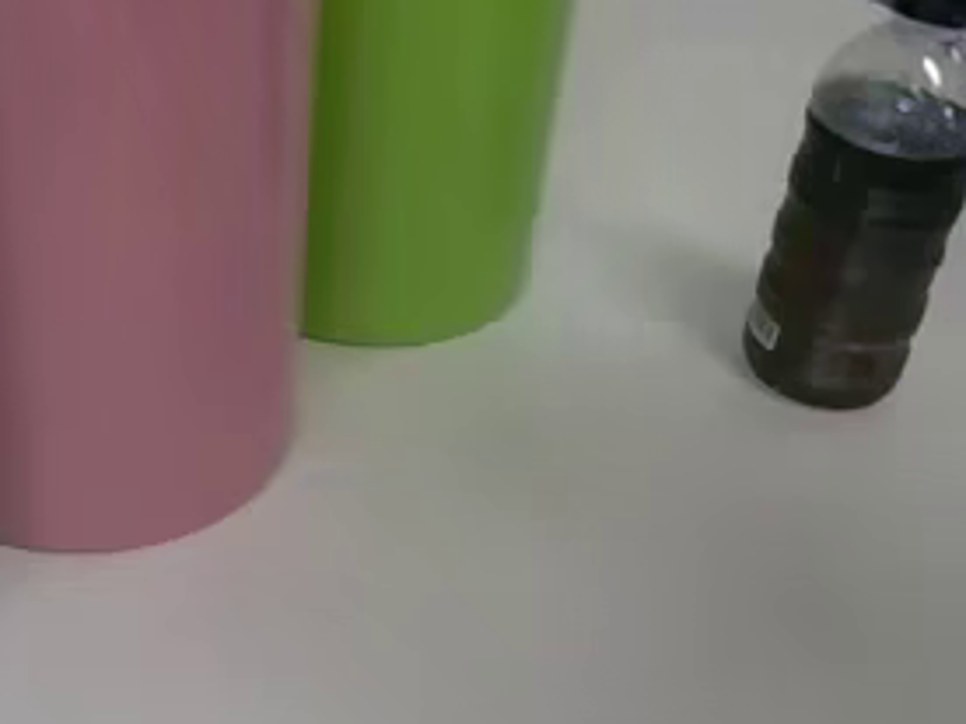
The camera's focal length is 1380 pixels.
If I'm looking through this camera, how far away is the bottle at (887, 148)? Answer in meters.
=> Approximately 0.476 m.
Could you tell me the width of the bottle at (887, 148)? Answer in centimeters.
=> Approximately 6.0 cm.
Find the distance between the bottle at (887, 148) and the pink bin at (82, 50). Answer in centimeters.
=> Approximately 27.9 cm.
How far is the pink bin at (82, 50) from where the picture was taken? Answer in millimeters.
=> Approximately 329 mm.
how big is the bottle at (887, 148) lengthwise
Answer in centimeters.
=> Approximately 14.7 cm.
